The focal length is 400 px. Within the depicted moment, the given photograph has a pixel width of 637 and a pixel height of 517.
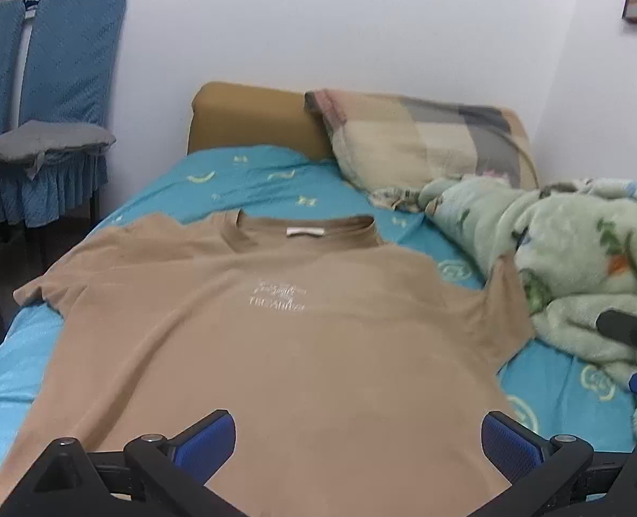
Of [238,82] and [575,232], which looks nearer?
[575,232]

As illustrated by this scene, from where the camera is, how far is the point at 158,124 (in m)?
1.181

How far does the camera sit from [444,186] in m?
0.830

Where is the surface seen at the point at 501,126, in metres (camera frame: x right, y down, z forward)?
(0.535, -0.420, 1.078)

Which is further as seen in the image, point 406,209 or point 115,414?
point 406,209

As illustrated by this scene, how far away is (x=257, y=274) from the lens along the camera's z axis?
0.478 metres

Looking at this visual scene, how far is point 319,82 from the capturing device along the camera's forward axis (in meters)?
1.152

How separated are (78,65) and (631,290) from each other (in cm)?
150.6

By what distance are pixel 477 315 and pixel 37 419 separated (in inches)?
19.83

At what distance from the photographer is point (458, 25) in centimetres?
107.8

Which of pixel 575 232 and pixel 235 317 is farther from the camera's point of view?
pixel 575 232

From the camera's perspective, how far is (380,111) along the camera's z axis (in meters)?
1.003

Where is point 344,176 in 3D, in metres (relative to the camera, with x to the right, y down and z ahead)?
(0.060, -0.200, 0.959)

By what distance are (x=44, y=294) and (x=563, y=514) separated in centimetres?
47.2

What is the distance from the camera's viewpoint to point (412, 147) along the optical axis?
0.962 m

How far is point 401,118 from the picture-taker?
1.006 metres

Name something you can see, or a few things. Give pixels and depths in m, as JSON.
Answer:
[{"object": "checked pillow", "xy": [421, 139], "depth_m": 0.983}, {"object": "tan headboard", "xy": [249, 118], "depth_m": 1.056}, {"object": "blue bed sheet", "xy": [249, 177], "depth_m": 0.819}, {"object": "green fleece blanket", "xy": [598, 257], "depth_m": 0.458}, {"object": "tan T-shirt", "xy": [276, 353], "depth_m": 0.361}]

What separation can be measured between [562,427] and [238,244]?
1.543 feet
